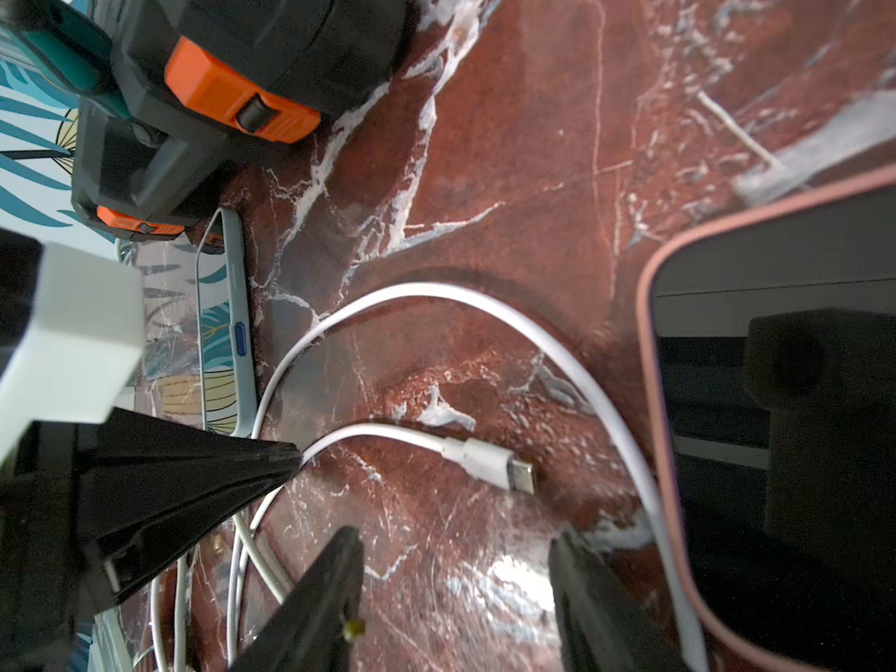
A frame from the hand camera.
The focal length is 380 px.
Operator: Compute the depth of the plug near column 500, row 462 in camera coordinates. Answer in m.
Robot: 0.11
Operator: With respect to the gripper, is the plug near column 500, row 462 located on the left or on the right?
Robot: right
